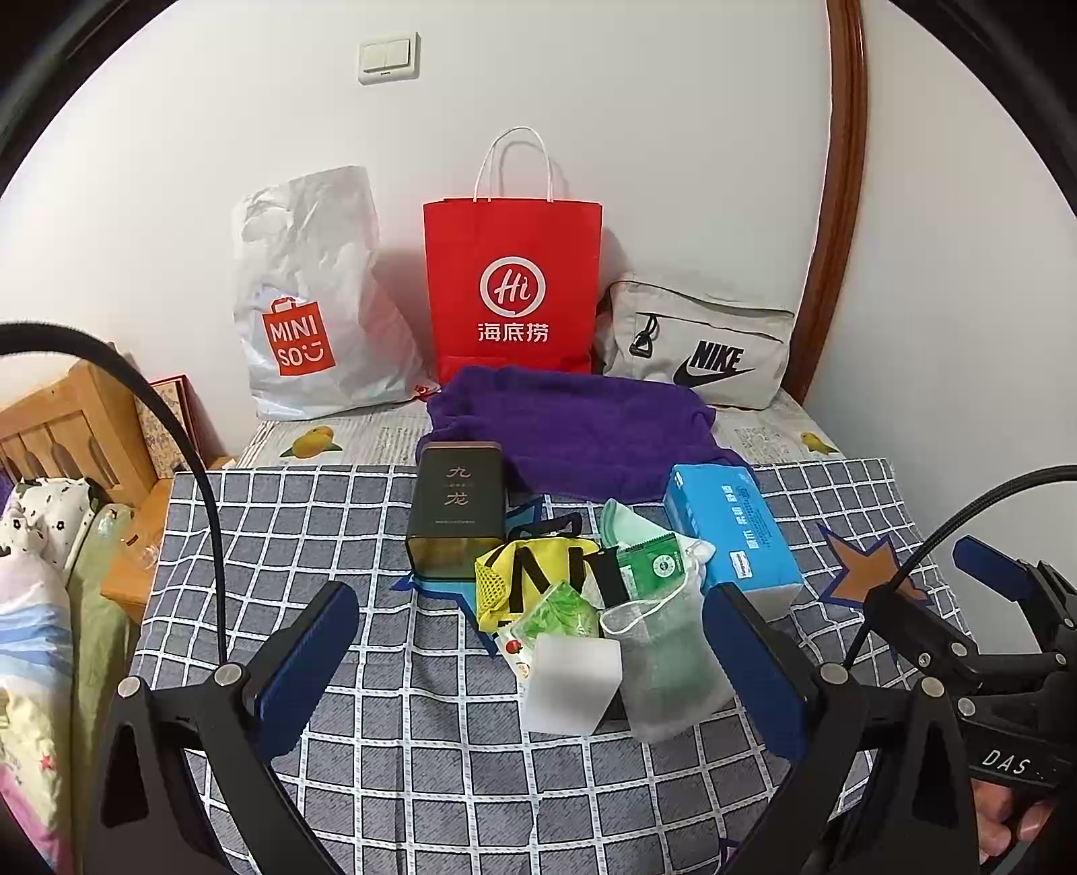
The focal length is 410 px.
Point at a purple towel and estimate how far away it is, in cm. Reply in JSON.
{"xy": [581, 435], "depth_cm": 51.3}
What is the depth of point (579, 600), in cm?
28.5
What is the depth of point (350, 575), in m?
0.340
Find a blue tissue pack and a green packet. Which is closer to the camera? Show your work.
Blue tissue pack: at (712, 503), depth ≈ 35.4 cm
Green packet: at (652, 563), depth ≈ 29.8 cm
Depths: 29.8 < 35.4
Closer: green packet
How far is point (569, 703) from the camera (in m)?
0.215
